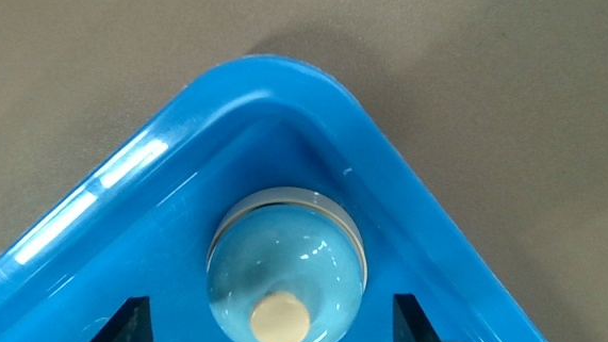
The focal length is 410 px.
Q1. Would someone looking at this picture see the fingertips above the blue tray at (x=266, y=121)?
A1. no

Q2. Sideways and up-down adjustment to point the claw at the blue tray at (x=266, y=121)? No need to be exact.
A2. 0.00 m to the left; 0.07 m up

